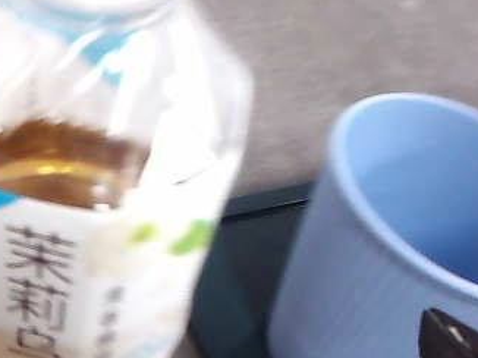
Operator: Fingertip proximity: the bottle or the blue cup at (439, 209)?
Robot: The bottle is closer.
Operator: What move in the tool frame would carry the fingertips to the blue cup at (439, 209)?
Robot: Go 3.9 inches right, 1.2 inches down and 5.0 inches forward.
